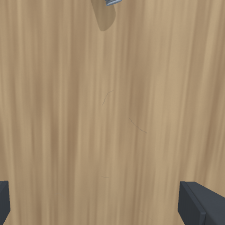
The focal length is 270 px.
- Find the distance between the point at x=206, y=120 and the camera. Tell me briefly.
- Estimated at 185 millimeters.
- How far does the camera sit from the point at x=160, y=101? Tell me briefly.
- Roughly 178 millimeters.
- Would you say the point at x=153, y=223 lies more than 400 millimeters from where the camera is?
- No
